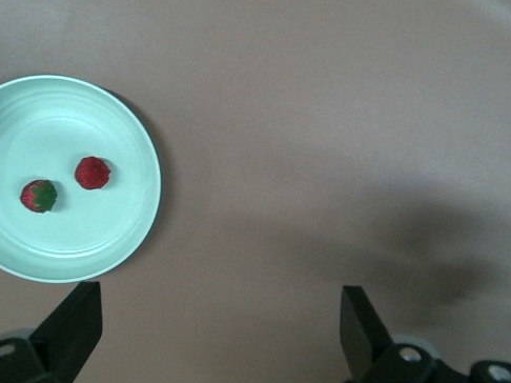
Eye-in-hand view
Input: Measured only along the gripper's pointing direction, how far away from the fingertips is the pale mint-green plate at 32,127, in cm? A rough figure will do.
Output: About 23 centimetres.
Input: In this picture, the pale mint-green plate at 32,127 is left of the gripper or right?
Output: Left.
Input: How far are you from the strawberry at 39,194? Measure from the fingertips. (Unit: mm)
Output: About 280 millimetres.
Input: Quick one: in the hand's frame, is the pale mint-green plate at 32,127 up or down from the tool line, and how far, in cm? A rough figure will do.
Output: Up 7 centimetres.
